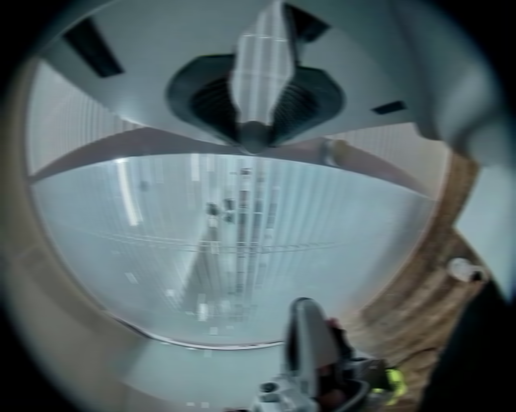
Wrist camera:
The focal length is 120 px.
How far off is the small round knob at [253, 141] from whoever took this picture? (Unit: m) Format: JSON {"estimate_m": 0.11}
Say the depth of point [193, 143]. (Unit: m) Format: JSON {"estimate_m": 0.12}
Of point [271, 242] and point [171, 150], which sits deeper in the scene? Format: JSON {"estimate": "point [271, 242]"}
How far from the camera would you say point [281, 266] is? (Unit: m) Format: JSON {"estimate_m": 0.25}
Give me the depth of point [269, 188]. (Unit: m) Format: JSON {"estimate_m": 0.18}
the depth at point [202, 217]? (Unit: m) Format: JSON {"estimate_m": 0.18}
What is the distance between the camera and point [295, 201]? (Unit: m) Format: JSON {"estimate_m": 0.19}
